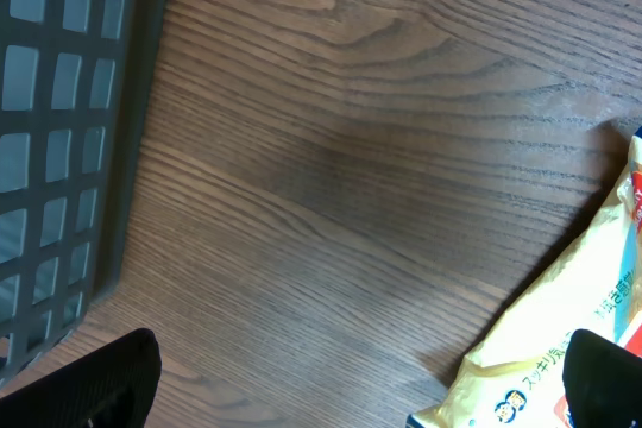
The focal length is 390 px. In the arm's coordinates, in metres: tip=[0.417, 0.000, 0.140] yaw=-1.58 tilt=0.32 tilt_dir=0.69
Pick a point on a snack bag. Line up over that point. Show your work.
Snack bag: pixel (636, 284)
Going straight down, the gripper lands at: (403, 221)
Offset right in the image ≈ 0.115 m
Offset up in the image ≈ -0.016 m
Image right, in the arm's axes = (cos(yaw), sin(yaw)) = (cos(-1.58), sin(-1.58)) = (-0.009, -1.000)
Image up, in the arm's axes = (-sin(yaw), cos(yaw)) = (1.000, -0.009)
Move = offset right × image right + offset up × image up = 0.115 × (-0.009, -1.000) + (-0.016) × (1.000, -0.009) = (-0.017, -0.115) m
New position = tip + move = (0.417, 0.000) + (-0.017, -0.115) = (0.400, -0.115) m
Distance to move = √((-0.017)² + (-0.115)²) = 0.116 m
Already lined up (within 0.02 m)? 0.116 ≥ 0.02, so no
